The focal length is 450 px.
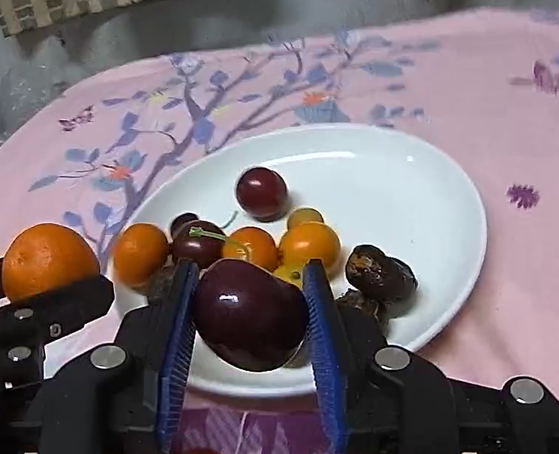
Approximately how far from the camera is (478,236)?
25.1 cm

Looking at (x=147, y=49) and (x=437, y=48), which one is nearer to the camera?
(x=437, y=48)

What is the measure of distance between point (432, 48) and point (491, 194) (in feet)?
0.924

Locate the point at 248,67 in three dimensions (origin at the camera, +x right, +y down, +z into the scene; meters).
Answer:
(-0.040, -0.215, 0.586)

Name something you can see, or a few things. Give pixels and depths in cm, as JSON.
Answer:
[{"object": "dark purple glossy plum", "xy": [249, 313], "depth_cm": 10.5}]

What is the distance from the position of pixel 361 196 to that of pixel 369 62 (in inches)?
9.92

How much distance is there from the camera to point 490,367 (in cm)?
21.6

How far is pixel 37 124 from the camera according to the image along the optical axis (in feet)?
2.038

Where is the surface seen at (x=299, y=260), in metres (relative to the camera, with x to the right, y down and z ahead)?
(0.012, 0.020, 0.271)

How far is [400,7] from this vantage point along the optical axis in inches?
36.87

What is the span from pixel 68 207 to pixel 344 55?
1.241 feet

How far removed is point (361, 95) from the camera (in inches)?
18.39

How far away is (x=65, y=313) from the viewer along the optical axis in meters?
0.149

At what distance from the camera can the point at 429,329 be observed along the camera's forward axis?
212mm

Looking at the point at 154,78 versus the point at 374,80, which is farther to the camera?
the point at 154,78

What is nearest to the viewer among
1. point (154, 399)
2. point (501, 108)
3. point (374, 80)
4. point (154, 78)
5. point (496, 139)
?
point (154, 399)

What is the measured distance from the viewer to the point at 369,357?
8.4 cm

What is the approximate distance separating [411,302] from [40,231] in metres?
0.202
